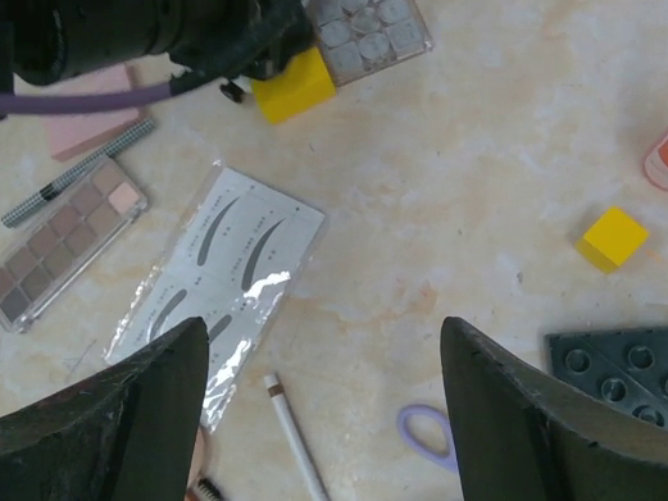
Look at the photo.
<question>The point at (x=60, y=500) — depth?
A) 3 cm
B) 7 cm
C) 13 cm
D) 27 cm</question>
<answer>B) 7 cm</answer>
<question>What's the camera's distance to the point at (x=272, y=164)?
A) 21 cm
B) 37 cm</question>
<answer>B) 37 cm</answer>
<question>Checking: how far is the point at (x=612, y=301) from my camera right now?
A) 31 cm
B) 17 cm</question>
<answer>A) 31 cm</answer>
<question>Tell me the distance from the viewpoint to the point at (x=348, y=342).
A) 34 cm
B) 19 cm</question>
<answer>A) 34 cm</answer>
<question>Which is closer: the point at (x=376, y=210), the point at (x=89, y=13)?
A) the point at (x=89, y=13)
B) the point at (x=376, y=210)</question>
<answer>A) the point at (x=89, y=13)</answer>
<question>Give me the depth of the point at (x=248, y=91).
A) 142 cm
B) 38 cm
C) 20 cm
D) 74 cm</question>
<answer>B) 38 cm</answer>
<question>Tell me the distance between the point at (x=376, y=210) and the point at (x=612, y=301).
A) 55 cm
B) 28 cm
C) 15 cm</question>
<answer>C) 15 cm</answer>
